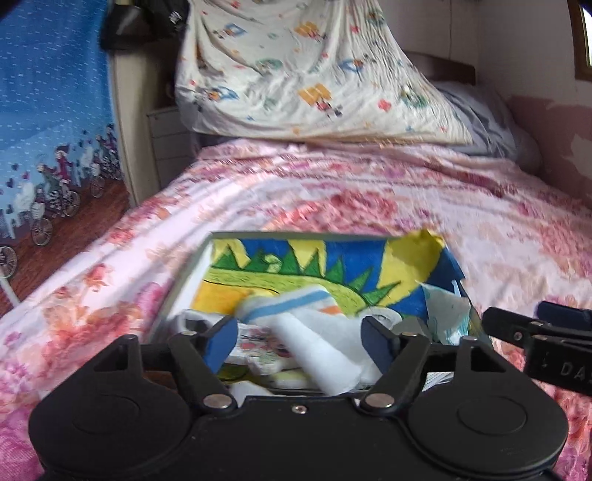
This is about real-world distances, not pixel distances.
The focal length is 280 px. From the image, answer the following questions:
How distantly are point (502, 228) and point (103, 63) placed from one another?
5.360 feet

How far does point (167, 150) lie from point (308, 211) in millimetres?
1219

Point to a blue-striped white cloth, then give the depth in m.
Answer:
(288,299), 0.311 m

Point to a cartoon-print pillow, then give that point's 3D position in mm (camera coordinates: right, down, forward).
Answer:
[306,74], at (30, -786, 1031)

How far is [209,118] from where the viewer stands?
0.96 meters

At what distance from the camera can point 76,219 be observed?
2.707ft

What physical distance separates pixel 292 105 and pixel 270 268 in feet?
2.64

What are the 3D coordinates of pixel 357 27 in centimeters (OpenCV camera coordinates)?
(30.1, -117.1, 104.9)

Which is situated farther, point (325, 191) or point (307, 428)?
point (325, 191)

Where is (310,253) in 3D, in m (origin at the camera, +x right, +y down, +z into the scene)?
(0.016, 0.002, 0.438)

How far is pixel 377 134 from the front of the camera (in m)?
0.94

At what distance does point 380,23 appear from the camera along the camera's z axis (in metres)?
1.02

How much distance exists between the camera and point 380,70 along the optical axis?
40.17 inches

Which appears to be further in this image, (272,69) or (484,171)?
(272,69)

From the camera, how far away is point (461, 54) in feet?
4.13

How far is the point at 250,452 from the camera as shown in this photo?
43 millimetres

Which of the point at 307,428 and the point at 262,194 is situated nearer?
the point at 307,428

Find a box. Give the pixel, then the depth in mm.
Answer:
(259, 237), 445 mm

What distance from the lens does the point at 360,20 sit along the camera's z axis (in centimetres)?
103.7

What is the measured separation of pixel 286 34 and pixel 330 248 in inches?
52.61
